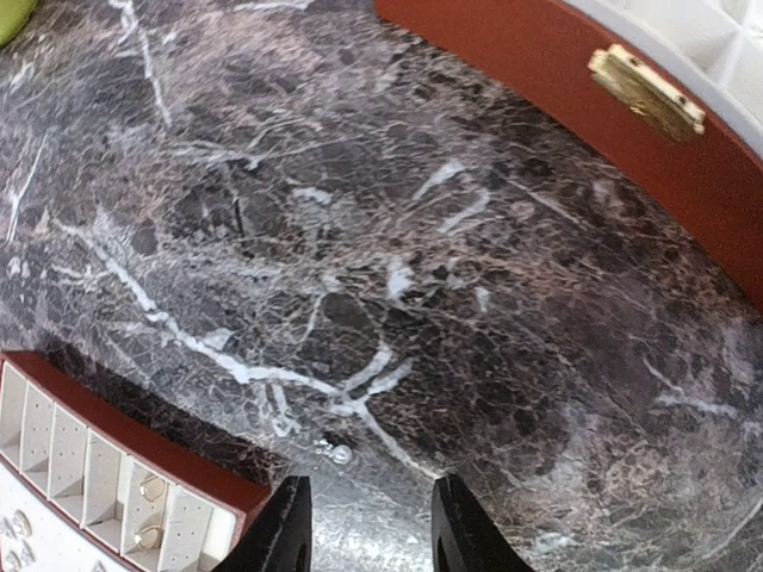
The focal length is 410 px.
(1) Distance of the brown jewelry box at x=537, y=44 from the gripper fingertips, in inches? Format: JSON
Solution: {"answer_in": 5.7}
